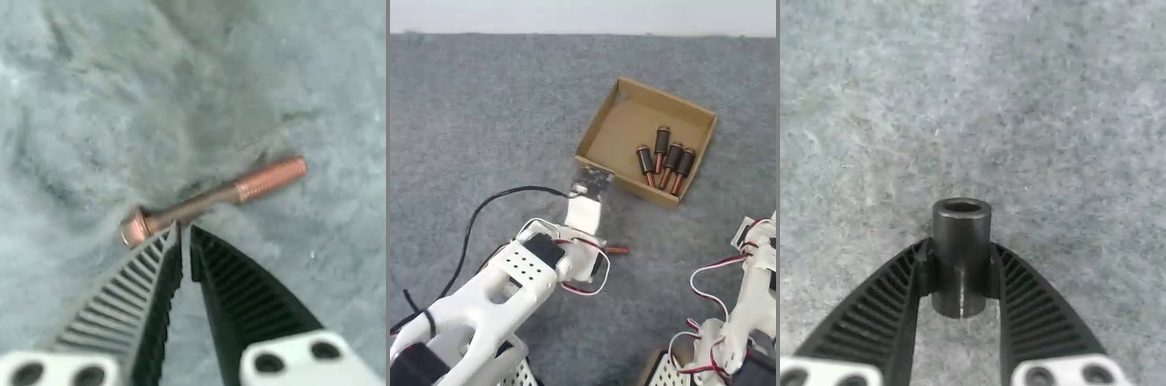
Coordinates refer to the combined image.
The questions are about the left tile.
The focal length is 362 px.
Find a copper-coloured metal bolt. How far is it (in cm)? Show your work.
Position in the image: (213, 197)
Endpoints: (120, 233), (304, 160)
Size in pixels = sqrt((304 - 120)^2 + (233 - 160)^2) = 198 px
Real size ≈ 7.9 cm
Distance = focal length * real size / size in pixels = 362 * 7.9 / 198 = 14.4 cm
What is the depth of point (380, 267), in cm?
15.1
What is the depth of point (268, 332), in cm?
8.6
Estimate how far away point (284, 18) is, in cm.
14.2
